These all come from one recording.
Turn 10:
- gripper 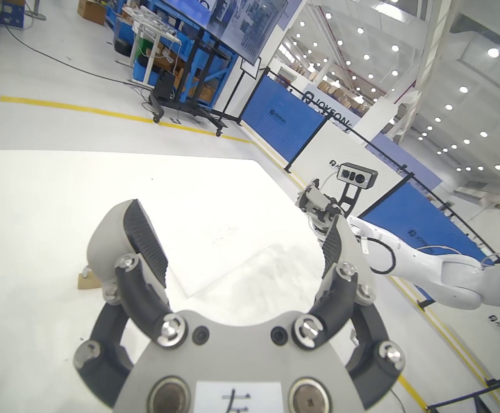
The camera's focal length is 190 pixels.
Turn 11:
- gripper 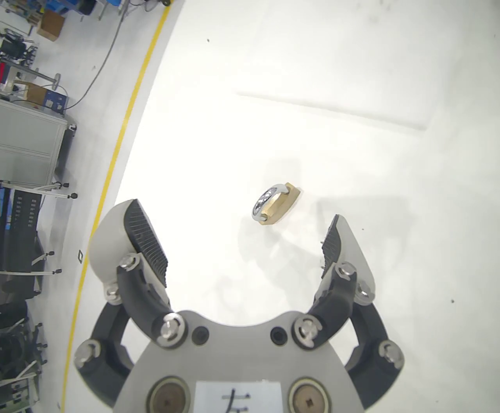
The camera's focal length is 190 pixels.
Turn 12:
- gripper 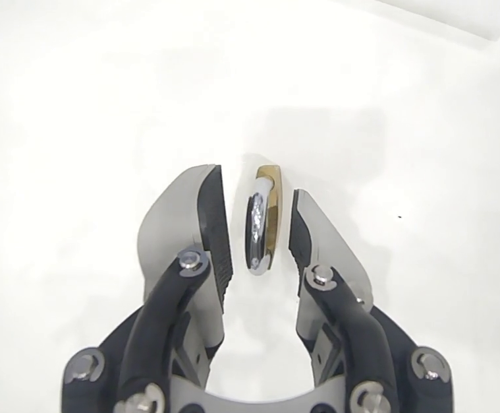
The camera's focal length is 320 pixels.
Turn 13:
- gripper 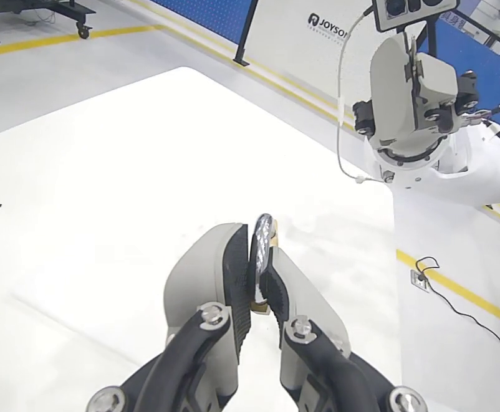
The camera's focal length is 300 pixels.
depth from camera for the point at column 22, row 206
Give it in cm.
Close to 32.1 cm.
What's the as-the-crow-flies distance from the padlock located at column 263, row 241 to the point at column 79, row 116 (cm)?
~46.0 cm
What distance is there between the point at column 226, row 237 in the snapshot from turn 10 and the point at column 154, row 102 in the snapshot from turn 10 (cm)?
Looks like 222.6 cm.
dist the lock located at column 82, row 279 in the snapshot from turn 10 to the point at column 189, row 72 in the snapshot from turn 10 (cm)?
It comes to 259.8 cm.
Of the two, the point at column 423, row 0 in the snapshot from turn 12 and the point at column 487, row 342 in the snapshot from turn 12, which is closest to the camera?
Going with the point at column 423, row 0 in the snapshot from turn 12.
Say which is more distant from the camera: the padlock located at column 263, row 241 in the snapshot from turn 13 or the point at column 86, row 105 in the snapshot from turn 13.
The more distant is the point at column 86, row 105 in the snapshot from turn 13.
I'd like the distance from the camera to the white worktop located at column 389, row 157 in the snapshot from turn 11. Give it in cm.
Somewhere near 15.4 cm.
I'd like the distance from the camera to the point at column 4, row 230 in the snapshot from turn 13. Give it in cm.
Somewhere near 29.3 cm.
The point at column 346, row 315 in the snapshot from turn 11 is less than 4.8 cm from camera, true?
No.
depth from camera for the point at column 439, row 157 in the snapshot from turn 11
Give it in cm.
It's about 13.8 cm away.
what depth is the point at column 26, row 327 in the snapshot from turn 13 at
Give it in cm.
I'd say 23.6 cm.
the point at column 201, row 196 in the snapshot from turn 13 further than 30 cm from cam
Yes.
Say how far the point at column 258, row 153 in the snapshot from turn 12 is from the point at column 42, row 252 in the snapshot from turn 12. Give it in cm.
The distance is about 14.3 cm.
